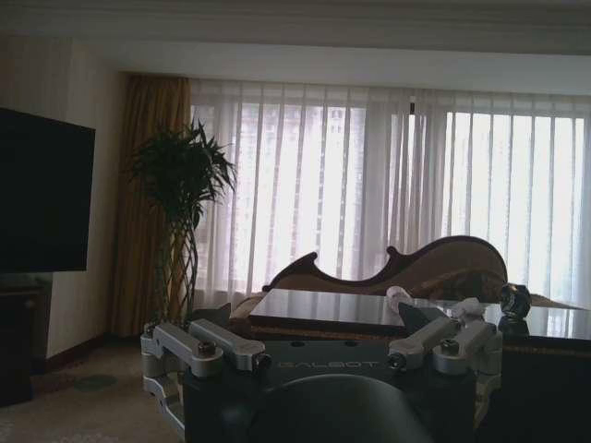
A straight line from the surface at (561, 81) to the surface at (92, 41) would be 11 ft long.
Depth-wise, of the surface at (518, 58) and the surface at (313, 126), the nearer is the surface at (518, 58).
The surface at (518, 58) lies at a distance from the surface at (559, 193) of about 5 ft.
